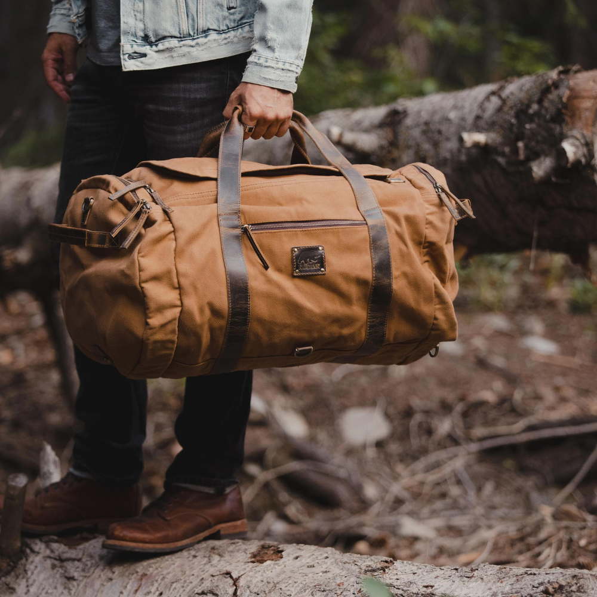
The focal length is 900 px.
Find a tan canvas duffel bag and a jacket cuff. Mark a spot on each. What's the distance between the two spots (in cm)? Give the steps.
Tan canvas duffel bag: pixel (259, 262), depth ≈ 138.8 cm
Jacket cuff: pixel (271, 73), depth ≈ 146.1 cm
Offset across the image ≈ 31.1 cm
Depth offset = 146.1 - 138.8 = 7.3 cm
Total distance = √(offset across the image² + depth offset²) = √(31.1² + 7.3²) = 31.9 cm
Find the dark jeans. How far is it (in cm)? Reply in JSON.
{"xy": [117, 147], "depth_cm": 165.1}
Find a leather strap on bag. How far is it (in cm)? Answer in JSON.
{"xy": [231, 245], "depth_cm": 137.4}
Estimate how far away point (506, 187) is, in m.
1.83
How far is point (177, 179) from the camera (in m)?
1.42
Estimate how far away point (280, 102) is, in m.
1.49
